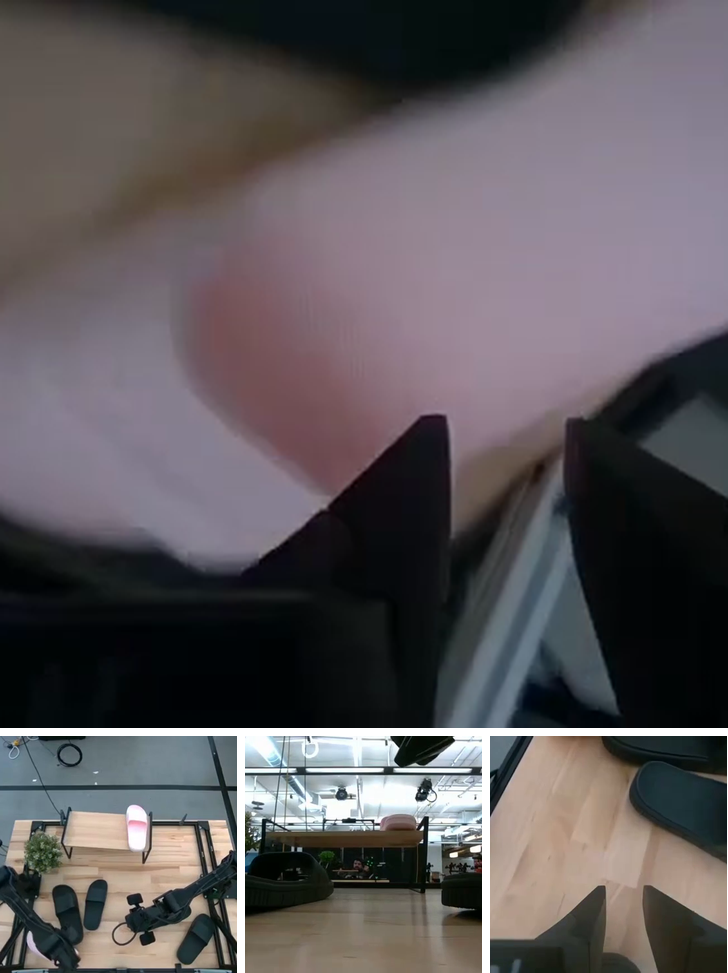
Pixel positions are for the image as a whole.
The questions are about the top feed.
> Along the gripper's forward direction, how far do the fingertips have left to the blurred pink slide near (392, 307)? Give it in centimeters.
7.0 cm
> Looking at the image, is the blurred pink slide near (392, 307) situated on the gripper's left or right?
left
